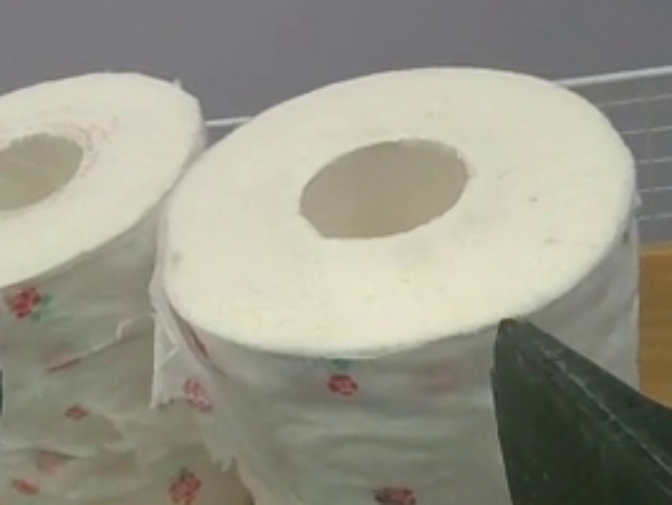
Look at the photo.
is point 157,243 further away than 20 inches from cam Nope
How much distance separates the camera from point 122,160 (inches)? 10.6
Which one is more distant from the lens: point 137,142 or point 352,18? point 352,18
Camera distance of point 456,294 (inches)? 8.0
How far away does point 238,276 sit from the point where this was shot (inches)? 8.7
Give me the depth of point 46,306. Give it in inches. 9.5
